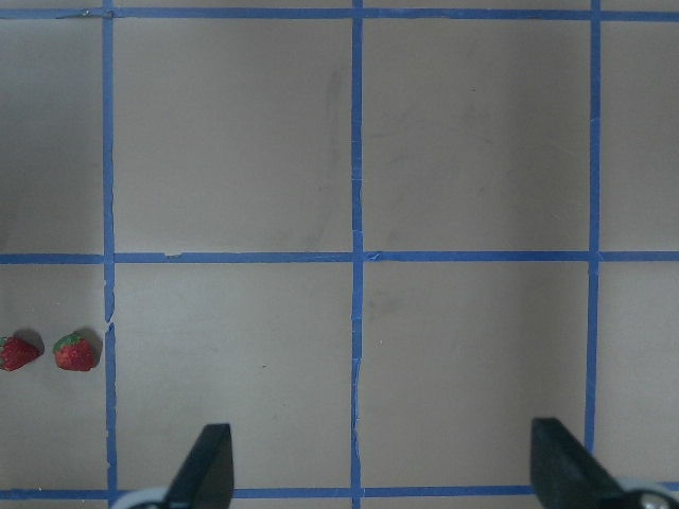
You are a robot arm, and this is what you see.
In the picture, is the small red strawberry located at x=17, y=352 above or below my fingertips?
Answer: Above.
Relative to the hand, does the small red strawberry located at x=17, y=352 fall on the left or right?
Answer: Left.
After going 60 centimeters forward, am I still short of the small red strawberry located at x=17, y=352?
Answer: Nope.
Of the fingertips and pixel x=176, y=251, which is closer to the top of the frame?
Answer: Pixel x=176, y=251.
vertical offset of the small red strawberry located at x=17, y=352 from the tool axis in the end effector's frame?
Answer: Down by 6.4 centimeters.
